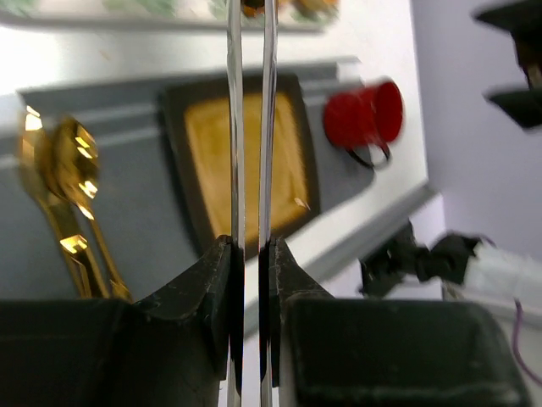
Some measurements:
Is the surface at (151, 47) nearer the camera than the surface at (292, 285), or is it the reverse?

the surface at (292, 285)

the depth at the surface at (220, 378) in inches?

about 2.9 inches

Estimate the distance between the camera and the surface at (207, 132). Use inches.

about 13.6 inches

